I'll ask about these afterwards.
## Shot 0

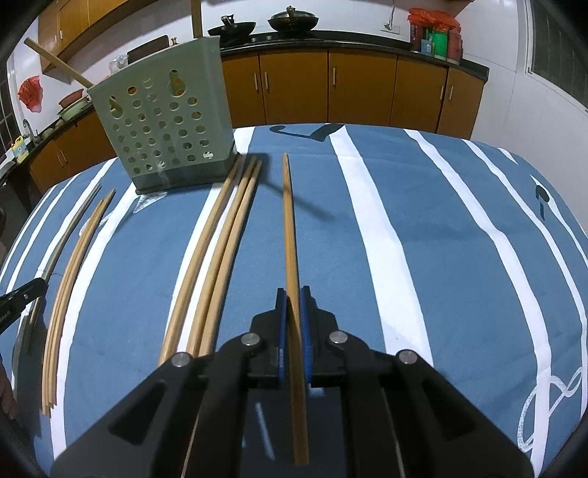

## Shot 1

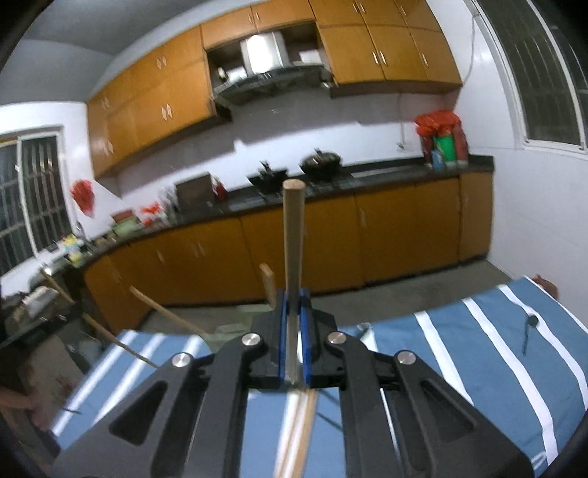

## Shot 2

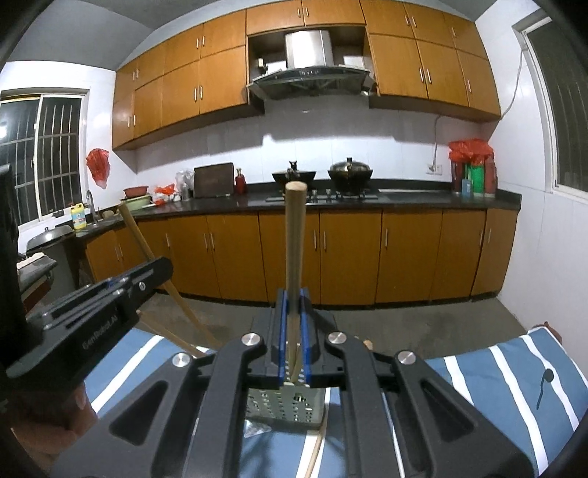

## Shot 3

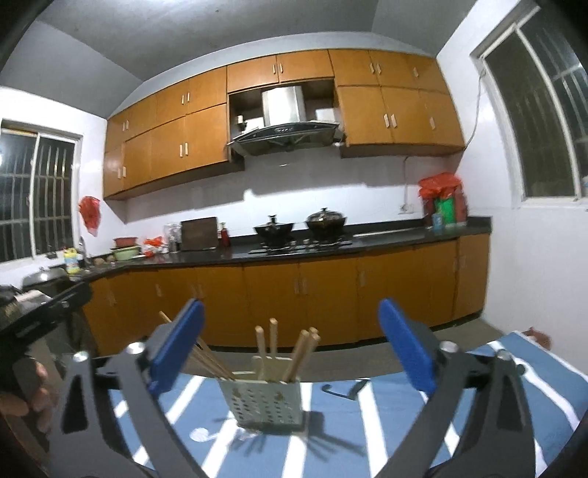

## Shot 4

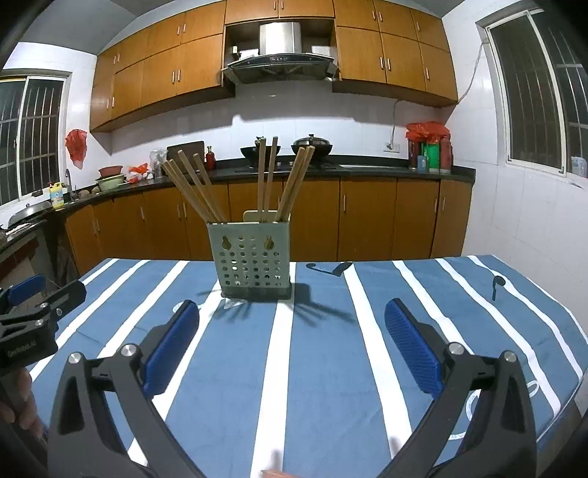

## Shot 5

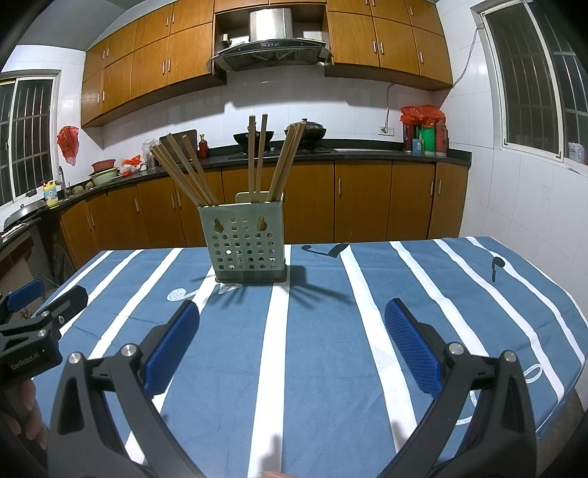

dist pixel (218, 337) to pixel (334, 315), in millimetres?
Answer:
I get 169 mm.
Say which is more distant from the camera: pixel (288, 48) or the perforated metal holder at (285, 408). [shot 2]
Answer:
Pixel (288, 48) lies farther out.
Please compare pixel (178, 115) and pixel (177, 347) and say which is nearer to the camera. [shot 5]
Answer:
The nearer one is pixel (177, 347).
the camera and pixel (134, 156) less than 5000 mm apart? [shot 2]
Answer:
yes
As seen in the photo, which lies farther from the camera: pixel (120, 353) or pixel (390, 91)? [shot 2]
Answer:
I think pixel (390, 91).
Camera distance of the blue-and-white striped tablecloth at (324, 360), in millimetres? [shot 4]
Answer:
It's roughly 264 mm from the lens.
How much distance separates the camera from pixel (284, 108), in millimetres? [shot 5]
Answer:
It's roughly 1793 mm from the lens.
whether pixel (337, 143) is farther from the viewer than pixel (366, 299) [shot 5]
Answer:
yes
